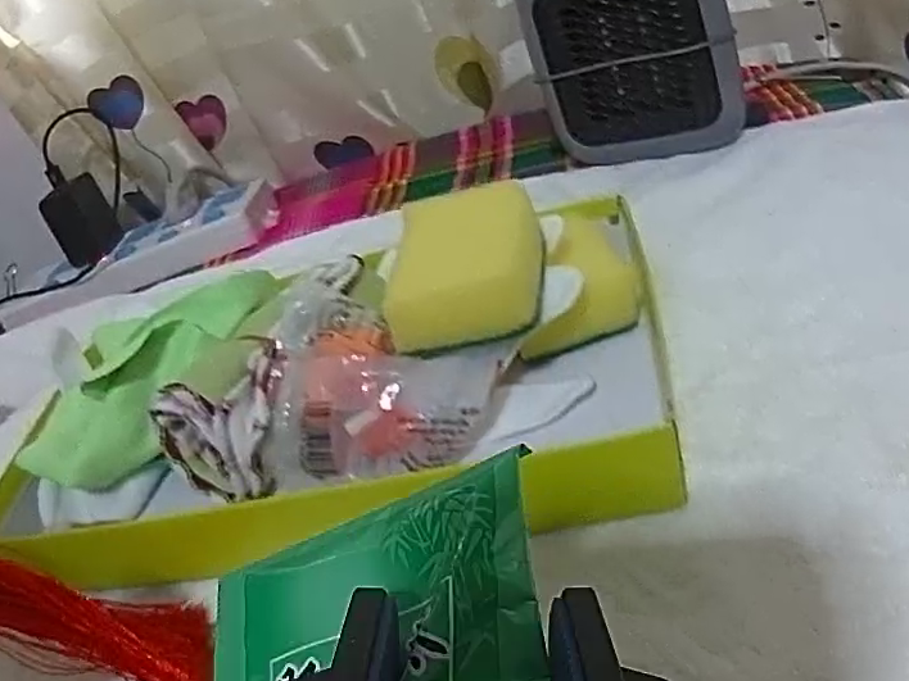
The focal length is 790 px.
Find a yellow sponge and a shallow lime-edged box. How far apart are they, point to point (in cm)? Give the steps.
Yellow sponge: at (466, 273), depth ≈ 24.8 cm
Shallow lime-edged box: at (631, 471), depth ≈ 21.9 cm
Difference in the image plane ≈ 7.6 cm
Depth difference = 24.8 − 21.9 = 2.9 cm
Total distance = √(difference in the image plane² + depth difference²) = √(7.6² + 2.9²) = 8.1 cm
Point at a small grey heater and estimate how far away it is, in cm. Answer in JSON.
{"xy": [623, 19], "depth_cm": 39.4}
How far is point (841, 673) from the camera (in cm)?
17.2
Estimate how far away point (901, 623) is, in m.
0.17
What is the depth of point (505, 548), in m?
0.13
